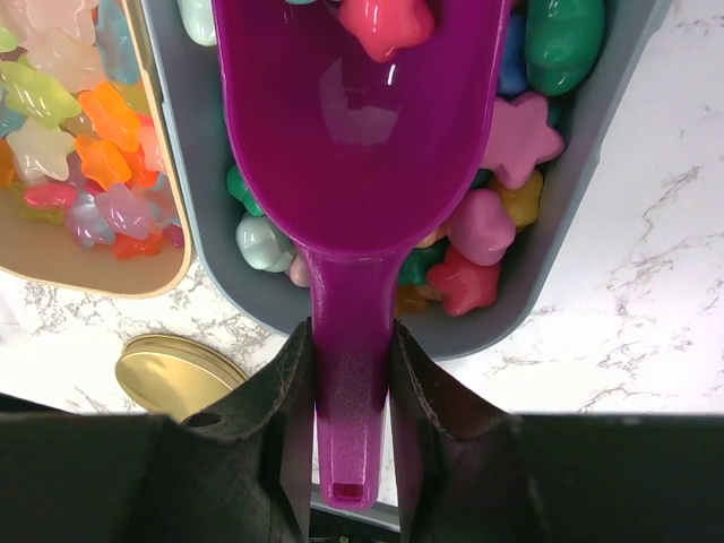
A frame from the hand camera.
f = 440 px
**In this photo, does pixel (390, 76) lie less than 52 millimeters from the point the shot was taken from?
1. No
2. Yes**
1. No

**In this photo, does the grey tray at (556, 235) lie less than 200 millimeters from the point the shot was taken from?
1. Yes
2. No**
1. Yes

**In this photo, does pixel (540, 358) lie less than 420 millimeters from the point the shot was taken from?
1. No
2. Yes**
2. Yes

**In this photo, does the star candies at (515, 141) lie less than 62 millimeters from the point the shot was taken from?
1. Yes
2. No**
2. No

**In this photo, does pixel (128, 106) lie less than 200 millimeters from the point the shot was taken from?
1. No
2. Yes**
2. Yes

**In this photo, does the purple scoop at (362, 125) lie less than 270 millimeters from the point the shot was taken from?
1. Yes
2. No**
1. Yes

